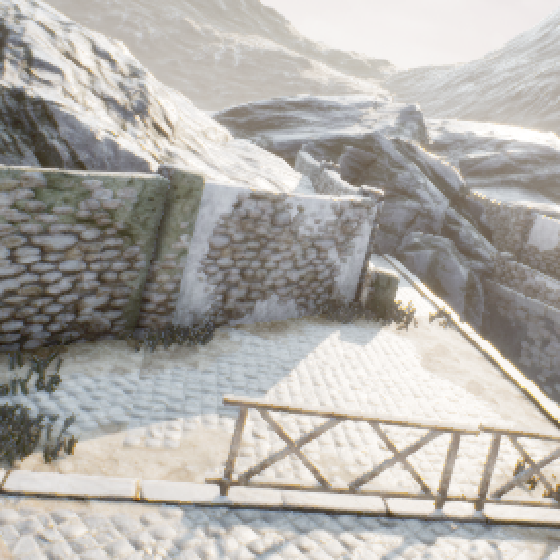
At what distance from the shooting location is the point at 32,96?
13.2 m

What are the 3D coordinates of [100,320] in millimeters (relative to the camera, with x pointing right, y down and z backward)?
(-3054, 570, -12111)

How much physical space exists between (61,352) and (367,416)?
5.63 m

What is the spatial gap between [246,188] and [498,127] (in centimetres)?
3169

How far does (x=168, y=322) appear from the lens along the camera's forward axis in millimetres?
12919

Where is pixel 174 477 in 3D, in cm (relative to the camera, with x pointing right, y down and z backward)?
(-121, 233, -885)

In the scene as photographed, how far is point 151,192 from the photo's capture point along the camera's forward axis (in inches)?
461

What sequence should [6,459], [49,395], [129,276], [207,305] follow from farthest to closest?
[207,305] > [129,276] > [49,395] > [6,459]

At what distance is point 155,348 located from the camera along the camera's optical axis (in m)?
12.4

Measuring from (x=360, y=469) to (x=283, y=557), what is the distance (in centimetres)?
226

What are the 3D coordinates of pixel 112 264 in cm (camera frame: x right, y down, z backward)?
(-285, -40, -1180)

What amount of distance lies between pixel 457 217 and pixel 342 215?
469 inches

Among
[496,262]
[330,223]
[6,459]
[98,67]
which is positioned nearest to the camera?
[6,459]

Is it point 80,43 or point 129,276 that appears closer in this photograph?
point 129,276

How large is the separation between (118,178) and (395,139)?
58.9 ft

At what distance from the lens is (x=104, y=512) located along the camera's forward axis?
26.4 ft

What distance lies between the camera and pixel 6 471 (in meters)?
8.34

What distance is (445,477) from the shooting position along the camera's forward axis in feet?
29.3

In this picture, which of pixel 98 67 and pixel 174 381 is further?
pixel 98 67

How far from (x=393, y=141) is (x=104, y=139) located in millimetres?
16073

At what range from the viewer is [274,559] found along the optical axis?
777 cm

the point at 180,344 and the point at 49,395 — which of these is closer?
the point at 49,395

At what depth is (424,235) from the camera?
2425 centimetres
